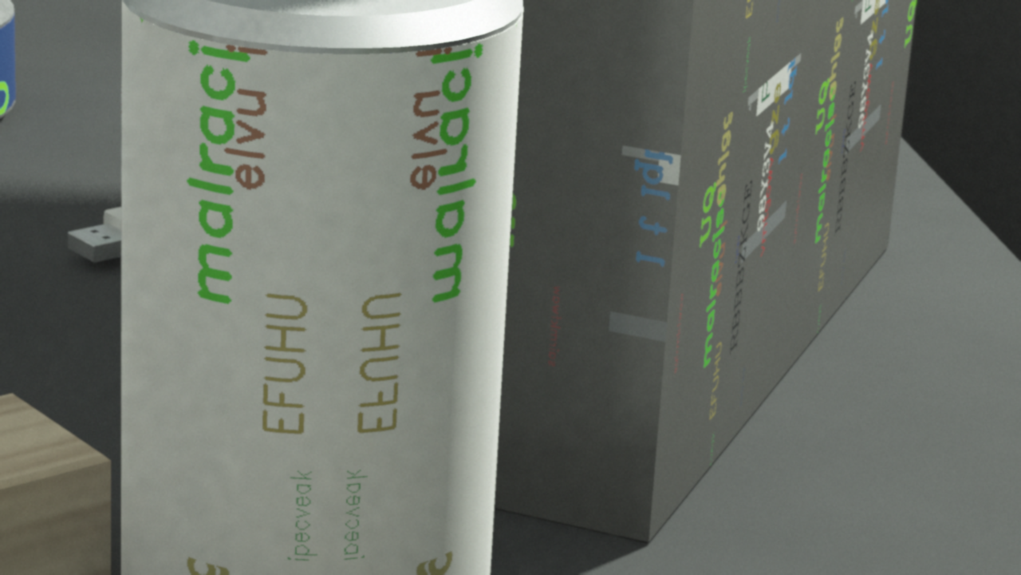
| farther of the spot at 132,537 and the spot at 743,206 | The spot at 743,206 |
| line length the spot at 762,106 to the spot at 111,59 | 33.3 cm |
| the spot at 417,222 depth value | 40.7 cm |
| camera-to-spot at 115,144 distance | 72.3 cm |
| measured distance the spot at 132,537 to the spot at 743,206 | 15.3 cm |
